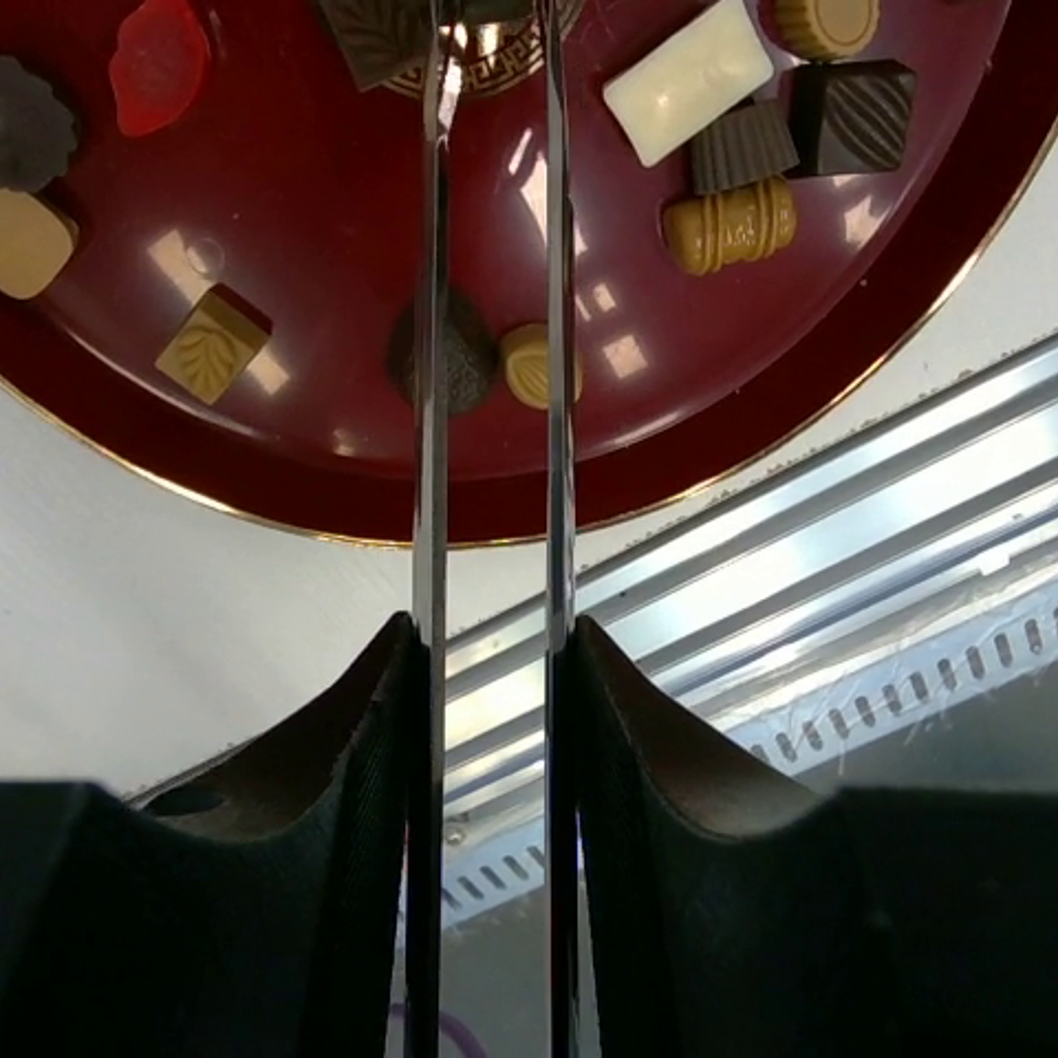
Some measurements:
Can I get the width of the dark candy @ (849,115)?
2.8 centimeters
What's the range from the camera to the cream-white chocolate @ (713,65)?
19.8 centimeters
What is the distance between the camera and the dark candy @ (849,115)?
20.7 centimeters
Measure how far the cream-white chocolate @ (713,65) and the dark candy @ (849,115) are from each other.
3.7 centimeters
